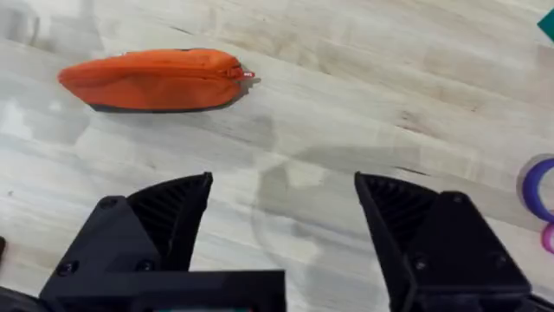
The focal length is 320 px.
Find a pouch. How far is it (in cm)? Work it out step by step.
Location: (151, 80)
Endpoints: (156, 49), (156, 111)
Size in the image = 111 - 49 = 62 px
True size ~ 8.4 cm
Distance = focal length * true size / size in the image = 320 * 8.4 / 62 = 43.4 cm
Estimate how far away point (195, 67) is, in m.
0.391
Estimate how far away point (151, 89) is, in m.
0.414
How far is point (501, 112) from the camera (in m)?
0.475
